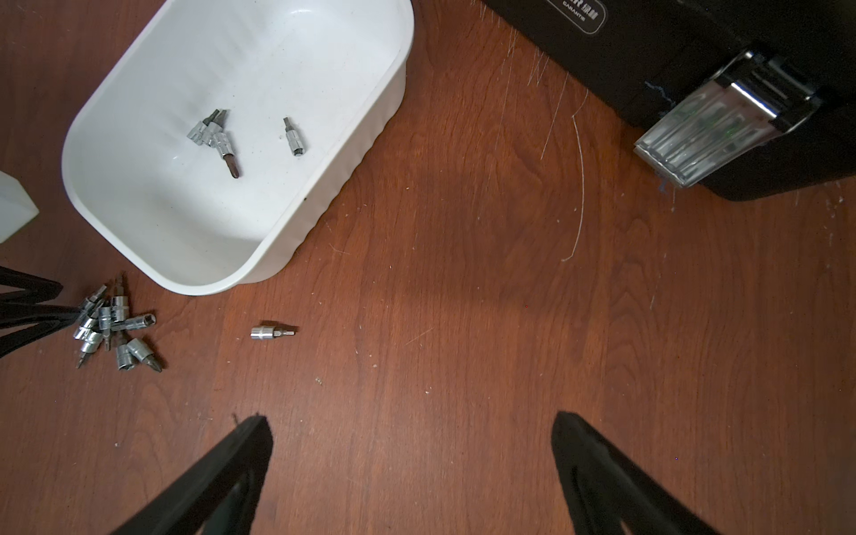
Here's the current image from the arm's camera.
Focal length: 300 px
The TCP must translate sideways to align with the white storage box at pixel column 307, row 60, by 9.7 cm left.
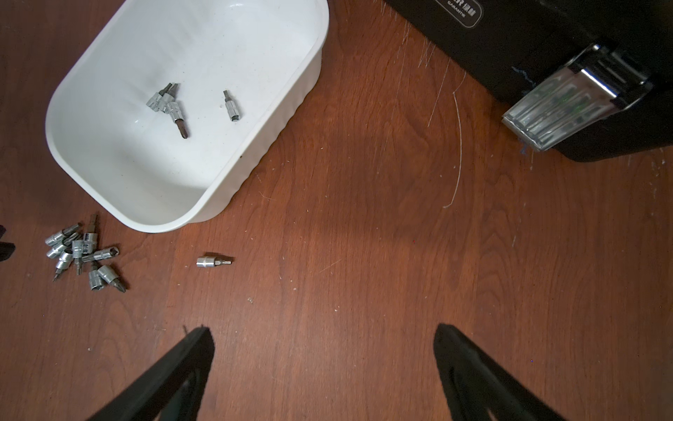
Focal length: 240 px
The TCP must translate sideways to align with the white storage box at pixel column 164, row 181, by 17.2 cm left.
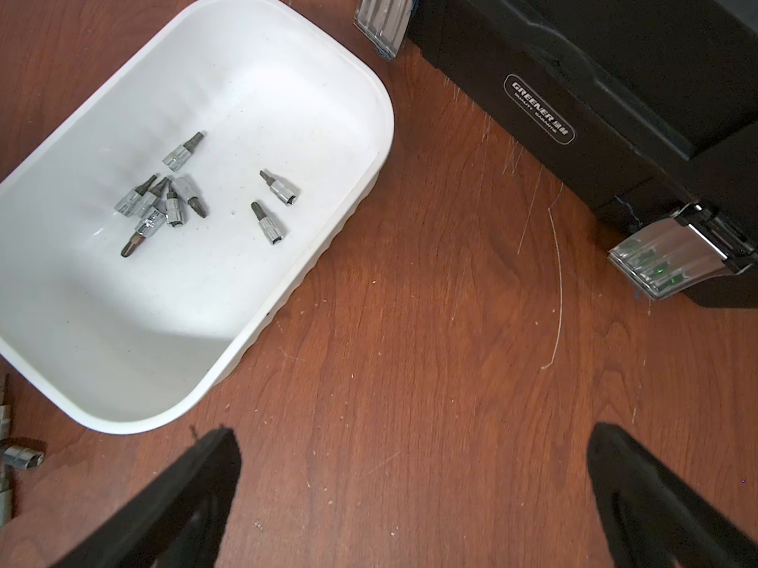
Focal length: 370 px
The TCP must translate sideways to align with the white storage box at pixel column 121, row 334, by 20.2 cm left.
